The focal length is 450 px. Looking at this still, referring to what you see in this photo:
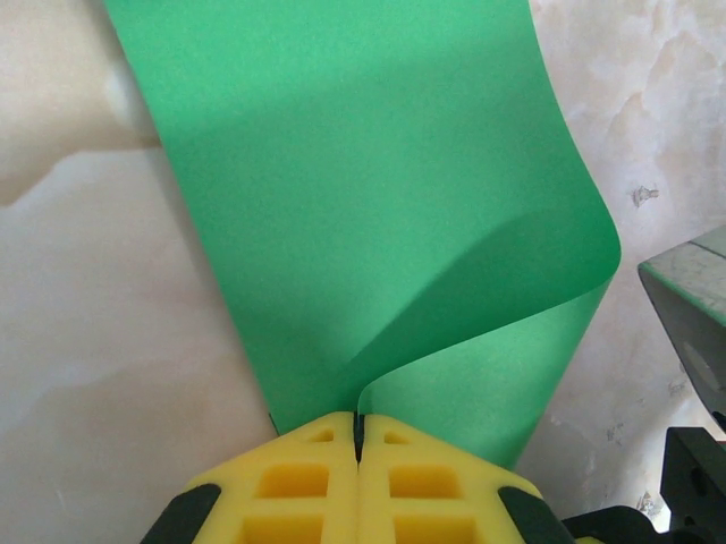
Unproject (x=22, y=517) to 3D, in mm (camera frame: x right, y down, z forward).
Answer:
(-52, 37, 69)

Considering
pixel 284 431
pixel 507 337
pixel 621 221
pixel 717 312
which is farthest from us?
pixel 621 221

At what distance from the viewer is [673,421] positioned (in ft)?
0.543

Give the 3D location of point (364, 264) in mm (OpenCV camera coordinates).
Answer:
(2, -2, 91)

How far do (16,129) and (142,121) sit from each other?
0.66 inches

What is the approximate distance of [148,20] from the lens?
2.75 inches

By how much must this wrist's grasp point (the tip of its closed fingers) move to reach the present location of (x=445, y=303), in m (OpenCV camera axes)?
(0.020, -0.028, 0.008)

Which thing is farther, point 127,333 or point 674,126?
point 674,126

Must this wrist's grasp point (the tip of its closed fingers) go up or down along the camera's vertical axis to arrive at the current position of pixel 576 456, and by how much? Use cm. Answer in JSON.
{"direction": "down", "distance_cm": 2.2}

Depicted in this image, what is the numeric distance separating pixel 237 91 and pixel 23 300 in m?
0.047

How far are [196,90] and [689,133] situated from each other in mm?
162

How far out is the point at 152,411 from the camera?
3.00 inches

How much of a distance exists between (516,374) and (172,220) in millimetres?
86

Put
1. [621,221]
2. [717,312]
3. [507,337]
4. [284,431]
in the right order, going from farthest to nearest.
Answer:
[621,221] > [507,337] > [284,431] > [717,312]

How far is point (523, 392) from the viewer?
11.3cm

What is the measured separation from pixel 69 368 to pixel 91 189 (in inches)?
1.12

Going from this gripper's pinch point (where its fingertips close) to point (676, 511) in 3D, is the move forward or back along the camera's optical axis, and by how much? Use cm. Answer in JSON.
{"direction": "forward", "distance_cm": 2.5}

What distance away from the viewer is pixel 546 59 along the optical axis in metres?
0.114

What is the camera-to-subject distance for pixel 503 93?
0.106 m

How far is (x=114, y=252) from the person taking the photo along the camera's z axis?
0.233ft

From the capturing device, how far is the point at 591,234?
0.127 m

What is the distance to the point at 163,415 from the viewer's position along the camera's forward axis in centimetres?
7.7

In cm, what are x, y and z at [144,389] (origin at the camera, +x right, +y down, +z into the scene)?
(-3.6, 1.9, 7.5)

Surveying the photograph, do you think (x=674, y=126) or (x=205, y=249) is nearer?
(x=205, y=249)

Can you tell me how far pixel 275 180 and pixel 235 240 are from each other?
13mm

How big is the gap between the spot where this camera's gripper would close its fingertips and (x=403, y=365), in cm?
1.8
